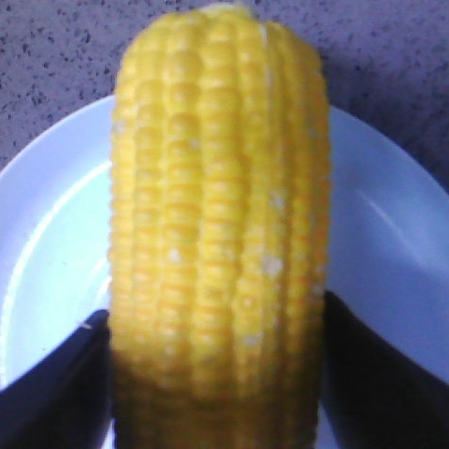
Operator: If I want the jaws centered on the corn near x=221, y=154 vertically in the wrist view, how far up or down do I go? Round it.
Robot: Just 2 inches up.
Operator: distance camera the corn
Round it.
Robot: I'd say 4 inches.
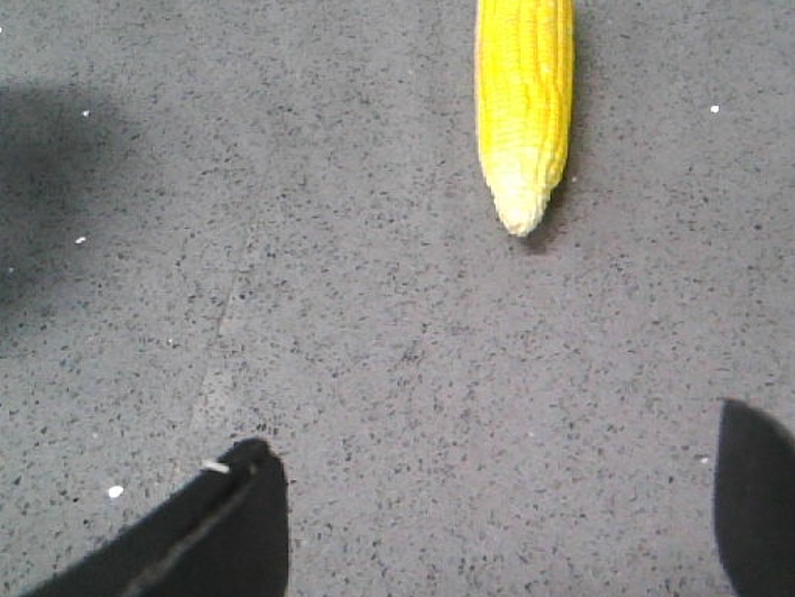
Operator: If I want the jaws centered on the corn vertically in the wrist view, how far up or down do I go? Round it.
Robot: Just 2 inches up.
Operator: distance camera the corn
Round it.
Robot: I'd say 14 inches.
